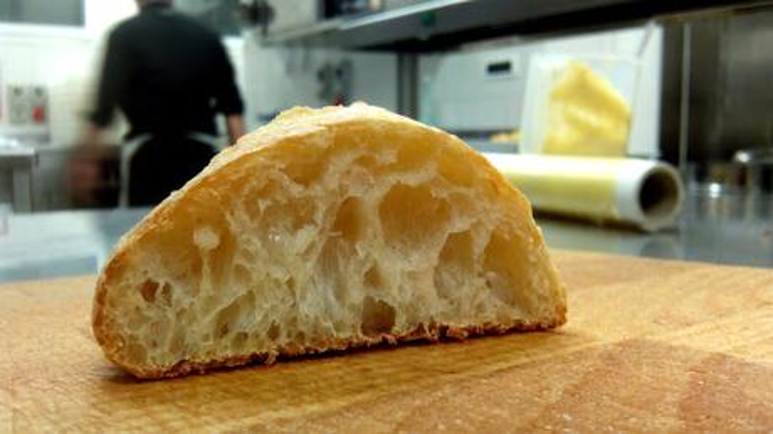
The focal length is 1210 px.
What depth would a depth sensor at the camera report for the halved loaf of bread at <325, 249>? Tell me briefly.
I'd estimate 33.7 centimeters.
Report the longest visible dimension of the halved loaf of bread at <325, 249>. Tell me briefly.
Roughly 12.0 centimeters at its longest.
